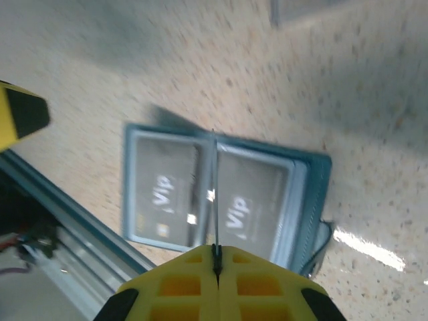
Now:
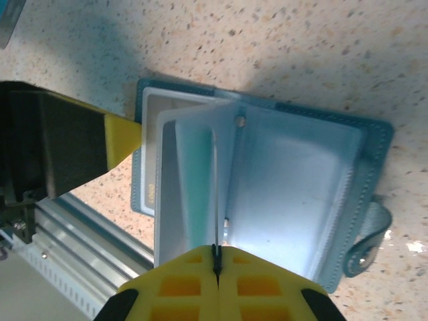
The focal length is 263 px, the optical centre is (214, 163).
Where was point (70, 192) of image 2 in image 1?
[90, 213]
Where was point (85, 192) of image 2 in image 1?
[104, 213]
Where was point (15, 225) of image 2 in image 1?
[41, 241]
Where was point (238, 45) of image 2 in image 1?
[235, 93]
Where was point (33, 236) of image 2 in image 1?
[53, 251]
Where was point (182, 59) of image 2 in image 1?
[189, 102]
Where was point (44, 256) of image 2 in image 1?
[64, 271]
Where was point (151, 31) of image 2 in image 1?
[164, 78]
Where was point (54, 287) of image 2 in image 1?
[71, 301]
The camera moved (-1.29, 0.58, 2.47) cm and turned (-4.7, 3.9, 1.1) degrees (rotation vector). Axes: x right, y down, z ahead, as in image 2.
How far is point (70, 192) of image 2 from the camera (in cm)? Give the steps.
Match in image 1: (90, 213)
Lens distortion: small
Corrected for the turn = (90, 213) rotated by (4.7, -3.9, -1.1) degrees = (70, 195)
Disparity in y = 195 - 192 = 3 px, too small to triangulate
Depth by eye: about 28.3 cm
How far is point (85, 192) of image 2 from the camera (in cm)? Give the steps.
Match in image 1: (104, 213)
Lens distortion: small
Corrected for the turn = (104, 213) rotated by (4.7, -3.9, -1.1) degrees = (85, 194)
Disparity in y = 194 - 192 = 2 px, too small to triangulate
Depth by eye: about 26.8 cm
